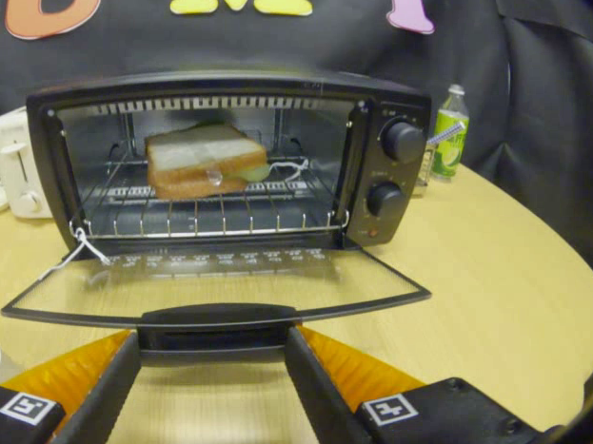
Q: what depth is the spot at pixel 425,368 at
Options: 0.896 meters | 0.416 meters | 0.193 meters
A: 0.193 meters
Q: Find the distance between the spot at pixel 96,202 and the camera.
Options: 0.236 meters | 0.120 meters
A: 0.236 meters
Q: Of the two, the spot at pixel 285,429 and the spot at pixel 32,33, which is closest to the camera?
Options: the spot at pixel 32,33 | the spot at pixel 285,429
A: the spot at pixel 285,429
